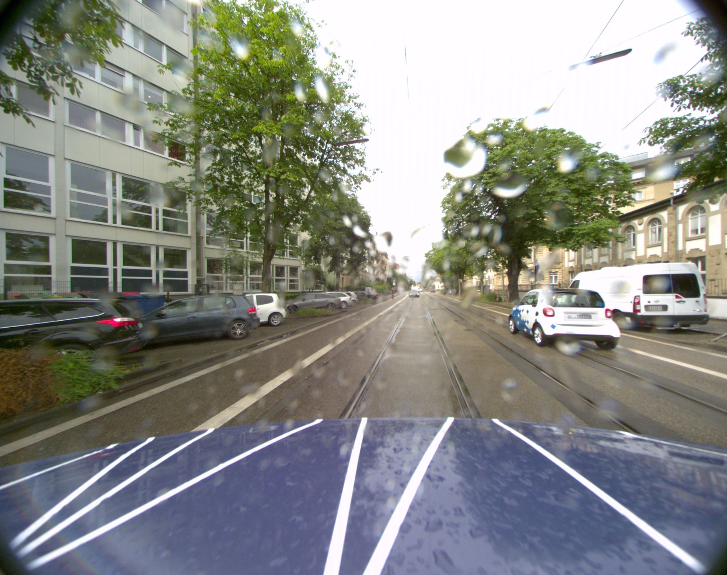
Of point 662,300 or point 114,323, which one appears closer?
point 114,323

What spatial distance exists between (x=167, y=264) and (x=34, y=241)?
6449 mm

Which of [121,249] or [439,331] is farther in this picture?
[121,249]

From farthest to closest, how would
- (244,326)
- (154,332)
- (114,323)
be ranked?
(244,326), (154,332), (114,323)

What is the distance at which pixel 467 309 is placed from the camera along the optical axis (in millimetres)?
19735

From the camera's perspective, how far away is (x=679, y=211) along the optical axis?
18.6 m

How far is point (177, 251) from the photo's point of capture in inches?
703

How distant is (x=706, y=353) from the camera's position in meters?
6.92

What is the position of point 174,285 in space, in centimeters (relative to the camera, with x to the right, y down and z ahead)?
(-1178, -31, 1579)

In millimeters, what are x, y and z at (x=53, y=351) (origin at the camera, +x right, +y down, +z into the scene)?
(-5475, 1063, 4482)

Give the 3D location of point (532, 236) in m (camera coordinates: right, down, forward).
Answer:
(14.58, -4.64, 22.21)

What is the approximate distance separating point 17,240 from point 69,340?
1429 cm

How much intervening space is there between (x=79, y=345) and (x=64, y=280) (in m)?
11.9

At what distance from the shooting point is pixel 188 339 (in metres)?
7.35

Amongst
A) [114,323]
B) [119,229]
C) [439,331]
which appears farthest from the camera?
[119,229]

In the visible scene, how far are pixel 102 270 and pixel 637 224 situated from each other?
3859cm

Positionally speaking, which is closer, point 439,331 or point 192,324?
point 192,324

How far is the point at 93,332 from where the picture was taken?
15.9 ft

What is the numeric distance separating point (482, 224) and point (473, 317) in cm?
1414

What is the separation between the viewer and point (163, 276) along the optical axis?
50.5 feet

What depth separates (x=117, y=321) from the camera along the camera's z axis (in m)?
5.23

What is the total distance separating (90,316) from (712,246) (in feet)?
99.5

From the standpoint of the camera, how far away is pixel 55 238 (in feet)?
39.6
